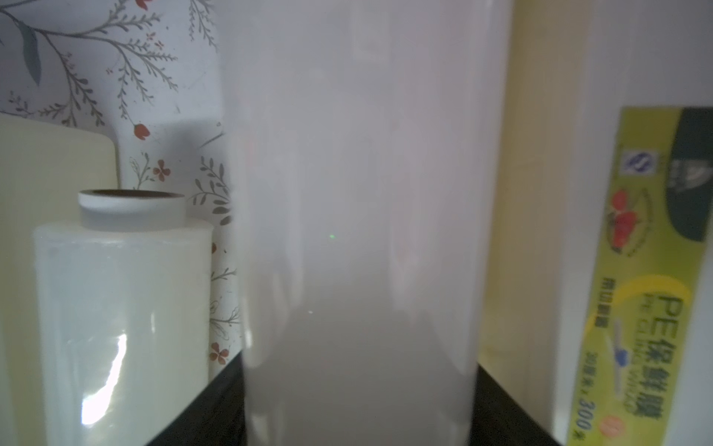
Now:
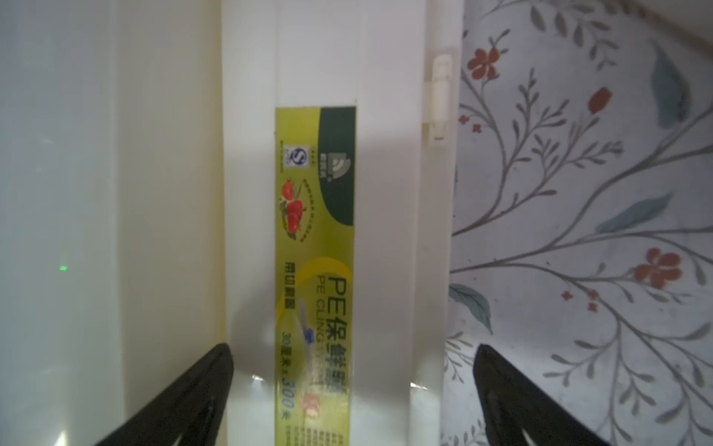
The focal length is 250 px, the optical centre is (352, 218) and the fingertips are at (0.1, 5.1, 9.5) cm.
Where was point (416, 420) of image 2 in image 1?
out of view
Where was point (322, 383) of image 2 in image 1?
[631, 407]
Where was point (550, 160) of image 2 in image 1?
out of view
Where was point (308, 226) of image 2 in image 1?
[640, 240]
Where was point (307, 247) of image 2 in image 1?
[635, 263]
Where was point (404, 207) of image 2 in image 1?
out of view
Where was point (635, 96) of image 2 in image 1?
out of view
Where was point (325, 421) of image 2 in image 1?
[629, 443]
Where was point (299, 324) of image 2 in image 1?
[610, 344]
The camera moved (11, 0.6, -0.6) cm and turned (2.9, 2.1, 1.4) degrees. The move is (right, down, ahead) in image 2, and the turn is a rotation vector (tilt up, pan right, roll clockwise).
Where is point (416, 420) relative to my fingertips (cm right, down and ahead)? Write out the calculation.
Match in image 1: out of view, so can't triangulate
Depth ≈ 9.4 cm
Right of the camera ≈ 2.4 cm
Down from the camera ≈ 7.1 cm
Offset = (right, down, depth) − fingertips = (2.4, 7.1, 9.4) − (0.1, 5.1, 9.5) = (2.3, 2.0, -0.1) cm
Between the fingers? maybe
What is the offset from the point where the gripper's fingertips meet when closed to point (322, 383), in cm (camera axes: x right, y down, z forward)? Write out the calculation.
Match in image 1: (631, 407)
Lens distortion: small
Without the rotation = (631, 407) rotated by (-2.9, -2.1, -1.4) degrees = (626, 413)
Disparity in x = 626 − 322 = 304 px
Pixels from centre = 626 − 352 = 274 px
Depth = (focal length × move right − pixels from centre × move ahead) / disparity = (250 × 11 − 274 × (-0.6)) / 304 = (2750 − (-164.4)) / 304 = 2914.4 / 304 = 9.6 cm
Right of the camera ≈ -1.2 cm
Down from the camera ≈ 5.9 cm
Offset = (right, down, depth) − fingertips = (-1.2, 5.9, 9.6) − (0.1, 5.1, 9.5) = (-1.3, 0.8, 0.1) cm
Between the fingers? yes
